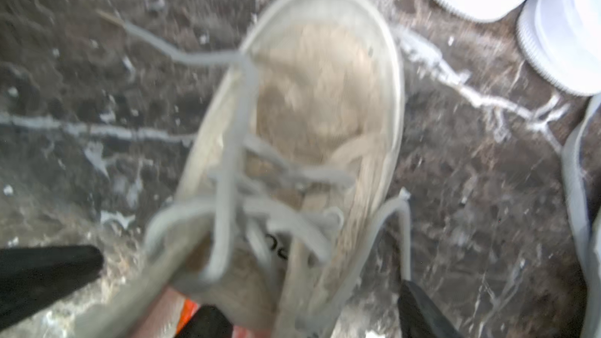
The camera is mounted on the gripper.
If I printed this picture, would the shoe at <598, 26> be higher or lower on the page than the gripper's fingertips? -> Higher
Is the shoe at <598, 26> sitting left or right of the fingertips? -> Right!
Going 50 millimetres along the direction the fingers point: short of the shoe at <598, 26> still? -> yep
